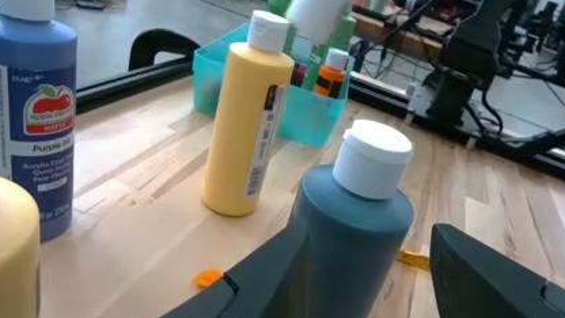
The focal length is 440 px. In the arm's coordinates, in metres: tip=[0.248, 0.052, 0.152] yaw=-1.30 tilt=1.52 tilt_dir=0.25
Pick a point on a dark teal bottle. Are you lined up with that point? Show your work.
Dark teal bottle: at (351, 245)
Spot straight below the gripper: below the image
Offset right in the image ≈ 0.005 m
Offset up in the image ≈ 0.049 m
Image right, in the arm's axes = (cos(yaw), sin(yaw)) = (cos(-1.30), sin(-1.30)) = (0.267, -0.964)
Image up, in the arm's axes = (-sin(yaw), cos(yaw)) = (0.964, 0.267)
Move = offset right · image right + offset up · image up = 0.005 · (0.267, -0.964) + 0.049 · (0.964, 0.267) = (0.049, 0.008) m
Goal = tip + move = (0.248, 0.052) + (0.049, 0.008) = (0.297, 0.060) m
Distance to move = √(0.049² + 0.008²) = 0.050 m
Lined up (within 0.02 m)? 0.050 ≥ 0.02, so no
